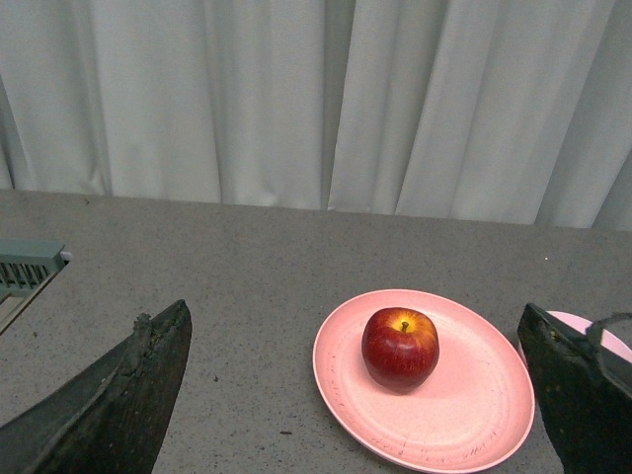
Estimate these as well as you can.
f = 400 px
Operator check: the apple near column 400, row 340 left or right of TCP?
right

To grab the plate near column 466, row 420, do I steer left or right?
right

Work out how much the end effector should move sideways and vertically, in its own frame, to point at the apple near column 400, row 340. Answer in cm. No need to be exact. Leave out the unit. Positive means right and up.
(7, -20)

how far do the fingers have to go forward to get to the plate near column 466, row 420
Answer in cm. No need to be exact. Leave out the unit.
17

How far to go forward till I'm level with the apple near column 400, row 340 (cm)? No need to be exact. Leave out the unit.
20

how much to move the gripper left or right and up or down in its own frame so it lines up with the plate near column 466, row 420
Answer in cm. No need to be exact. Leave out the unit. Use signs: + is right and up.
(14, -28)

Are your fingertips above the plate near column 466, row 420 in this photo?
yes

